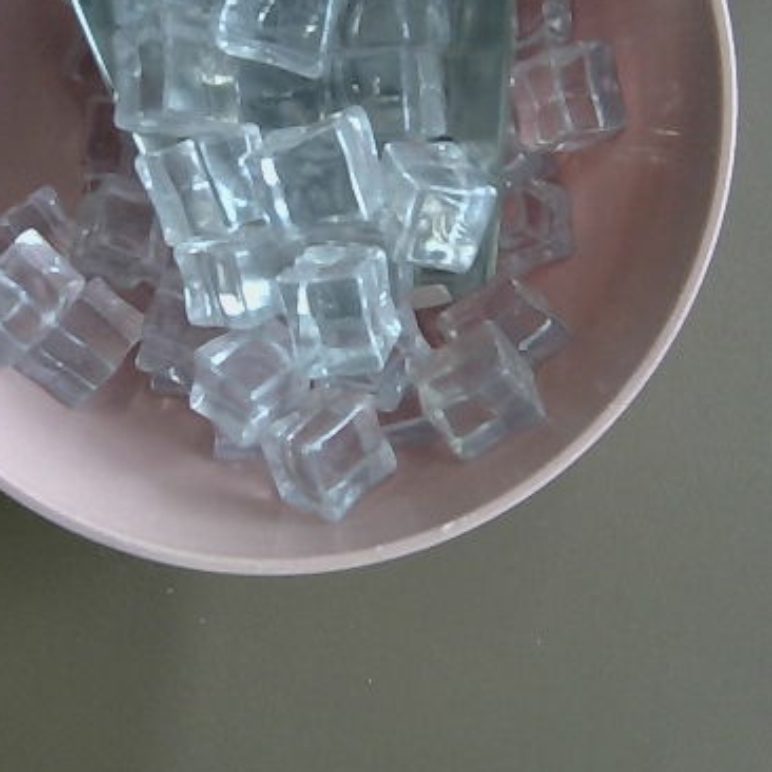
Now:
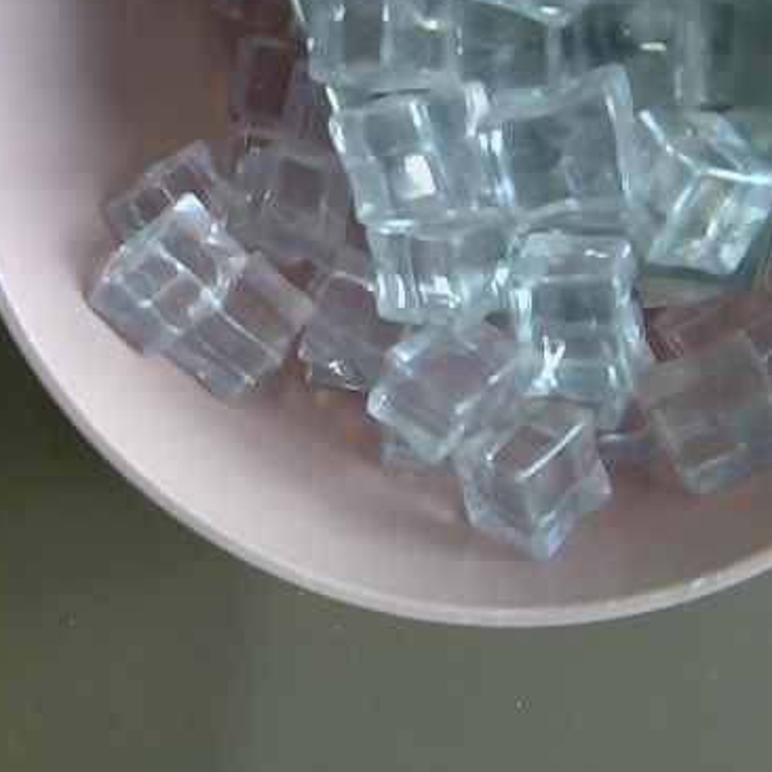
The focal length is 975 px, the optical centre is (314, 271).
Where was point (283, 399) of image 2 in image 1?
[129, 406]
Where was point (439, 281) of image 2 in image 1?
[234, 290]
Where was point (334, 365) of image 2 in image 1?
[171, 374]
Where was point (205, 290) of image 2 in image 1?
[49, 311]
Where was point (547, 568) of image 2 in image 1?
[338, 527]
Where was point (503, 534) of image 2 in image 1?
[305, 504]
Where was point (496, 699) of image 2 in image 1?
[350, 675]
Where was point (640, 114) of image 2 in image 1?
[384, 146]
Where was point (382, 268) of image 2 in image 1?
[189, 283]
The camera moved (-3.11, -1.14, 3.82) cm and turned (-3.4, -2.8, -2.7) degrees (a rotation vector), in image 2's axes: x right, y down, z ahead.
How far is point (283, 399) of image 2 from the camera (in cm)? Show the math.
Same point in image 1: (129, 406)
Lens distortion: small
With the camera's turn undone = (129, 406) rotated by (3.4, 2.8, 2.7) degrees = (174, 339)
Disparity in x = 174 - 283 = -109 px
Pixels from centre = 174 - 314 = -140 px
Depth = (focal length * move right - pixels from centre * move ahead) / disparity = (975 * (-3.11) - (-140) * 3.82) / (-109) = (-3032.25 - (-534.8)) / (-109) = -2497.45 / (-109) = 22.9 cm
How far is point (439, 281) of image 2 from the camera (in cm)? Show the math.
Same point in image 1: (234, 290)
Lens distortion: small
With the camera's turn undone = (234, 290) rotated by (3.4, 2.8, 2.7) degrees = (282, 229)
Disparity in x = 282 - 439 = -157 px
Pixels from centre = 282 - 314 = -32 px
Depth = (focal length * move right - pixels from centre * move ahead) / disparity = (975 * (-3.11) - (-32) * 3.82) / (-157) = (-3032.25 - (-122.24)) / (-157) = -2910.01 / (-157) = 18.5 cm
